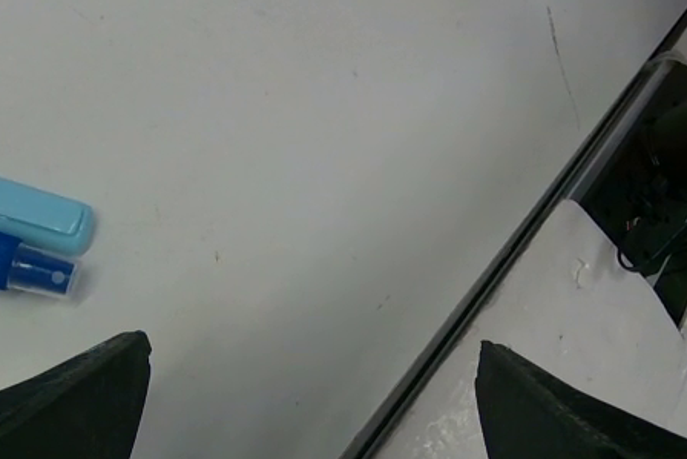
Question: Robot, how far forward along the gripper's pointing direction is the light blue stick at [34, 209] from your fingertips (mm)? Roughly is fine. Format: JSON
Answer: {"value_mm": 97}

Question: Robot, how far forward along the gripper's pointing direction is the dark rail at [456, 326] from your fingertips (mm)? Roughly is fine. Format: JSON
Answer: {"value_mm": 115}

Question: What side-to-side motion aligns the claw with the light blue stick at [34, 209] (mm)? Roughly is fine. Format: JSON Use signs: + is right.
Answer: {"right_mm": -117}

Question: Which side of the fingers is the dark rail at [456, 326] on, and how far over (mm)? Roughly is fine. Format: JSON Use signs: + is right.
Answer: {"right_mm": 74}

